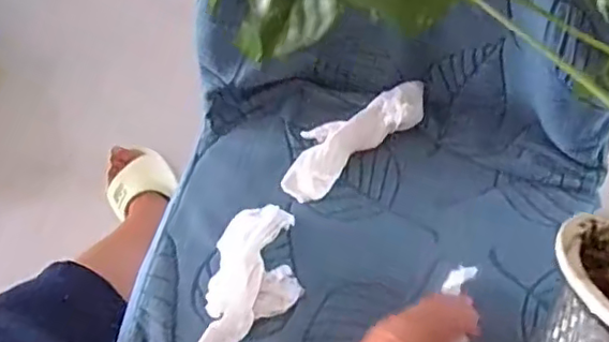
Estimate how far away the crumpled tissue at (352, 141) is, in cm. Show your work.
Endpoints: (282, 190), (422, 82)
Physical span: about 16.9 cm
Apparent span = sqrt((422 - 282)^2 + (190 - 82)^2) = 177 px
Focal length: about 630 px
Depth = focal length * physical span / apparent span = 630 * 16.9 / 177 = 60.2 cm
